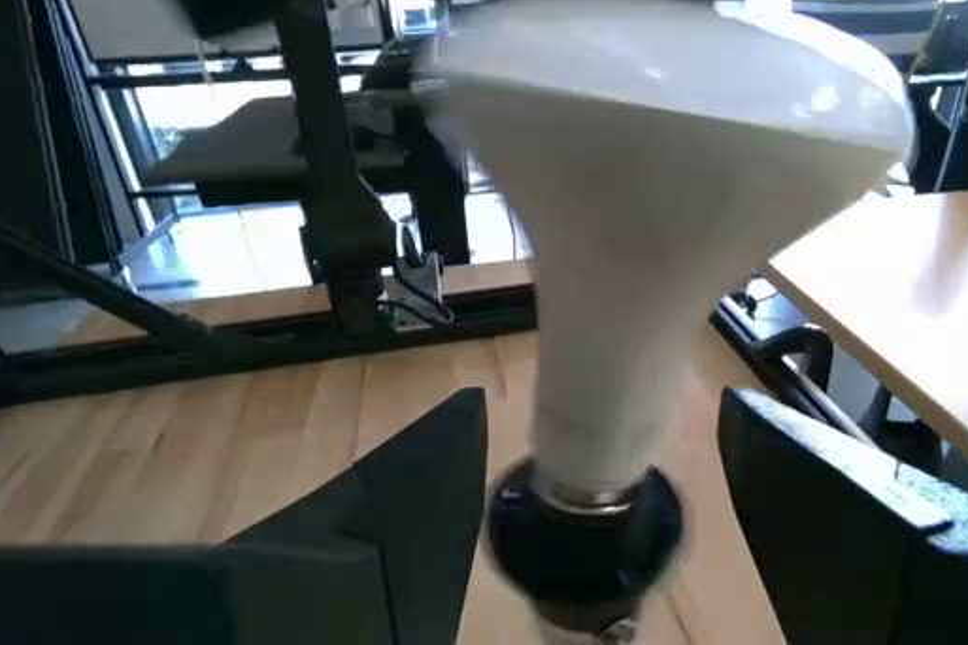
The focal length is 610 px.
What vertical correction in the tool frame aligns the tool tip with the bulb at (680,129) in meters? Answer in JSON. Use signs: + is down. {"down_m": -0.049}
